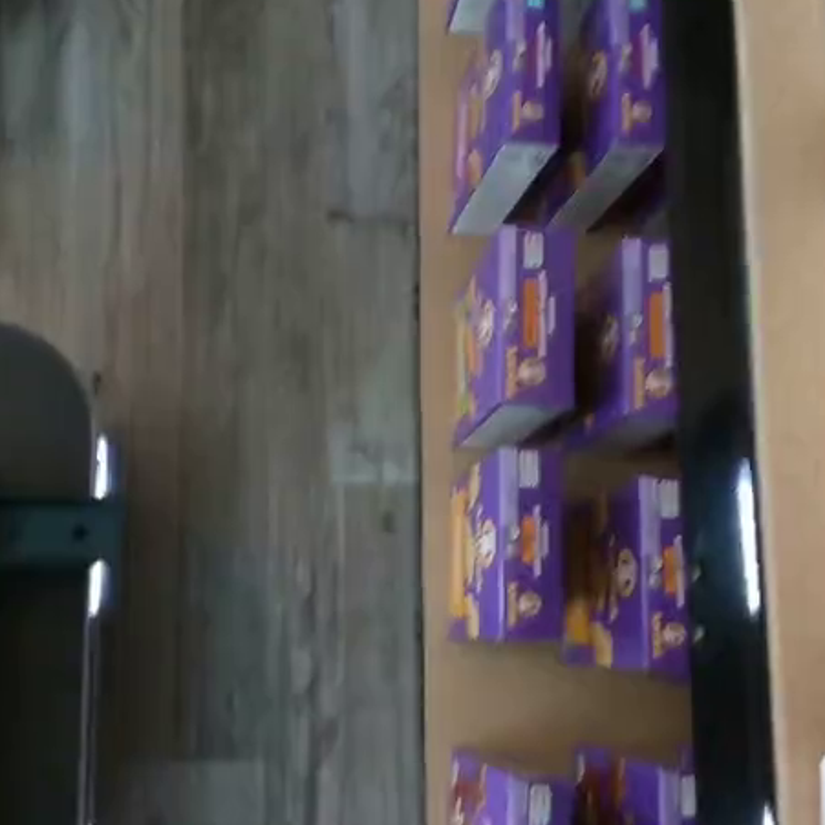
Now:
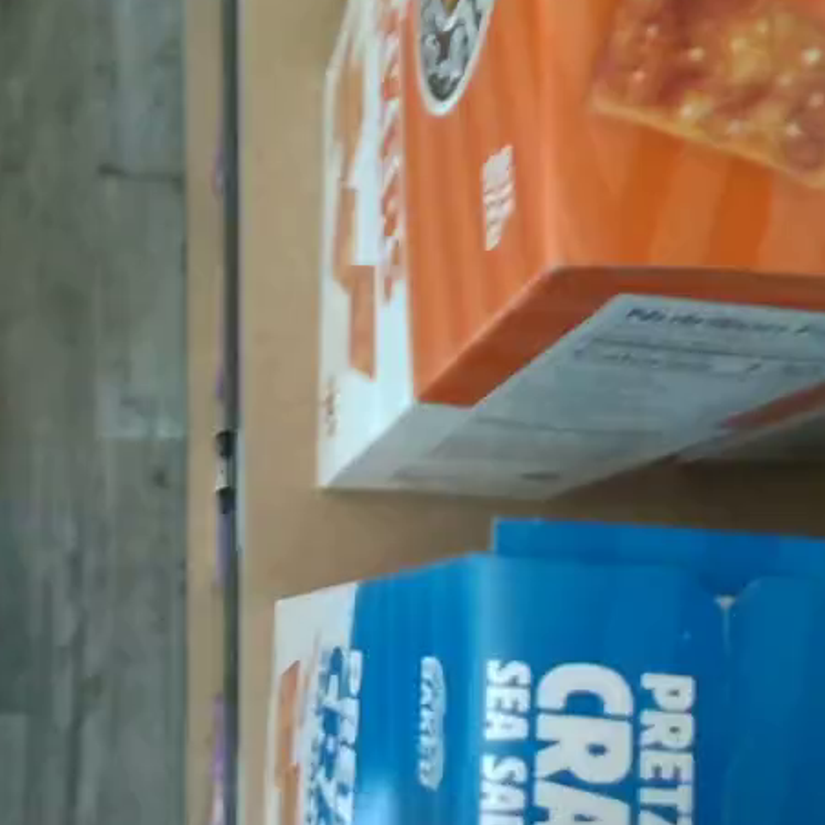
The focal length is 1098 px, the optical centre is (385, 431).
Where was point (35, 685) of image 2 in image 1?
[273, 729]
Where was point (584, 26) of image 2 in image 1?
out of view
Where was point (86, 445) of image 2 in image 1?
[319, 492]
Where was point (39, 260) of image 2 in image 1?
[274, 308]
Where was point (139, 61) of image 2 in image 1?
[368, 107]
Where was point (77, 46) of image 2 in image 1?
[309, 94]
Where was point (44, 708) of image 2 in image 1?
[282, 753]
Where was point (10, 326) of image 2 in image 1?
[246, 373]
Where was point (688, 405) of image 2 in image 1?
out of view
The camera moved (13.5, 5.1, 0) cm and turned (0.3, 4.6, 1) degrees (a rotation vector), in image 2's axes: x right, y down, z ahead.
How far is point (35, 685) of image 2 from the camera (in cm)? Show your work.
Match in image 1: (273, 729)
Lens distortion: small
Without the rotation = (273, 729) rotated by (-0.3, -4.6, -1) degrees = (188, 741)
Shift in x = 188 - 35 = 153 px
Pixels from centre = 188 - 385 = -197 px
Depth = (focal length * move right - pixels from centre * move ahead) / shift = (1098 * 13.5 - (-197) * 0) / 153 = (14823 - 0) / 153 = 14823 / 153 = 96.9 cm
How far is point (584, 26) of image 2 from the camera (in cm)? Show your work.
Match in image 1: out of view, so can't triangulate
Estimated depth ~ 14.2 cm
